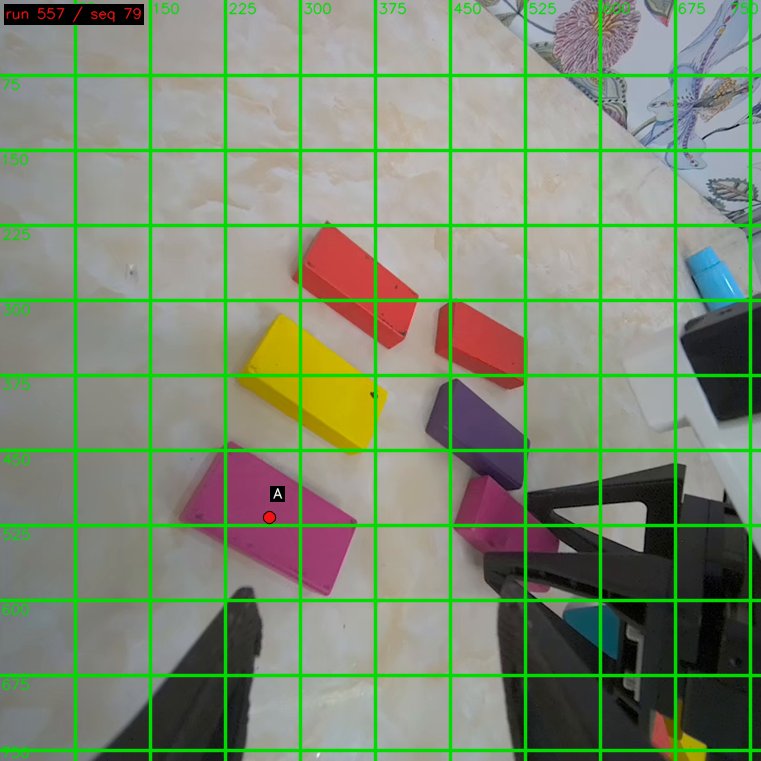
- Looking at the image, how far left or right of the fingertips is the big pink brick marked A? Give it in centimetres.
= 4.1 to the left
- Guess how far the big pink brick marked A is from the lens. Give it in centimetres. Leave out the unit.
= 15.5
